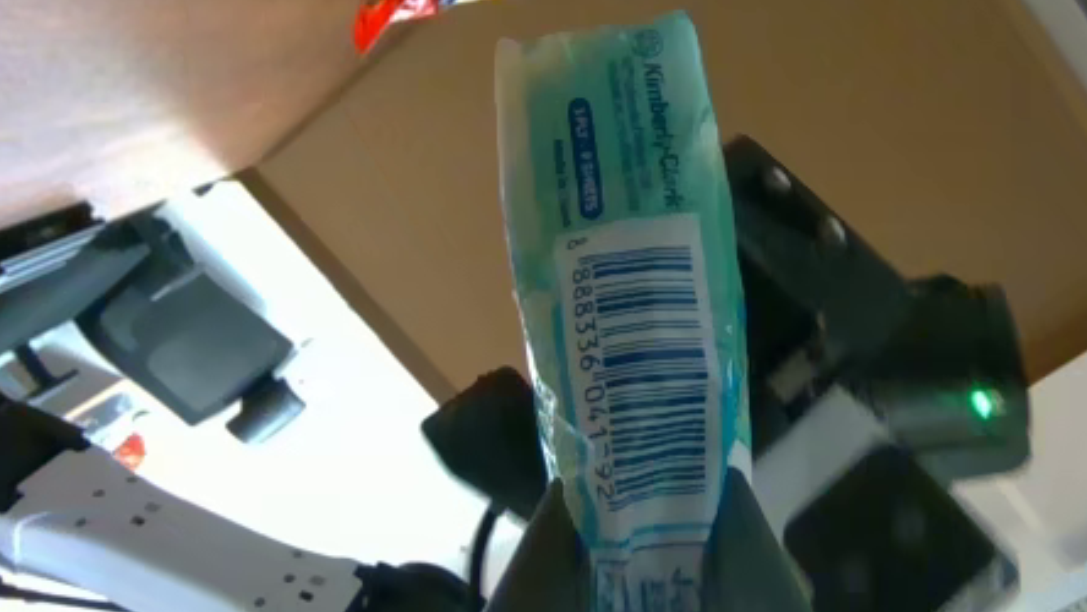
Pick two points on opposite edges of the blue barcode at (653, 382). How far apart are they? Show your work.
Physical span ≈ 2.3 cm
Endpoints: (639, 248), (665, 496)
Span in pixels = √((665 - 639)² + (496 - 248)²) = 249 px
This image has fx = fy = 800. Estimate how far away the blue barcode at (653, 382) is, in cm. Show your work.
Distance = focal length · physical span / span in pixels = 800 · 2.3 / 249 = 7.4 cm
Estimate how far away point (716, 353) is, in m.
0.07
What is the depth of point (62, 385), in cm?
237.0
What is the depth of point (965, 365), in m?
0.27
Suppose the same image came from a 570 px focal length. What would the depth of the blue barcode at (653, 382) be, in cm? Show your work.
Distance = focal length · physical span / span in pixels = 570 · 2.3 / 249 = 5.3 cm
